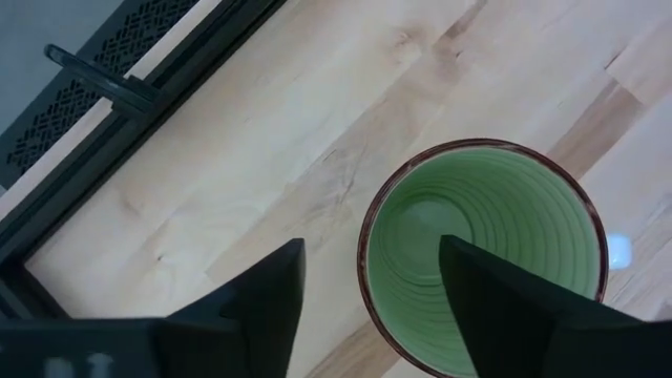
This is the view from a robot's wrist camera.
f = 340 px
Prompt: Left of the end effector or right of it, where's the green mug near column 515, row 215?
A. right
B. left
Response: A

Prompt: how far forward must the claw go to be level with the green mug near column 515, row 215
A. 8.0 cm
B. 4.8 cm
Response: B

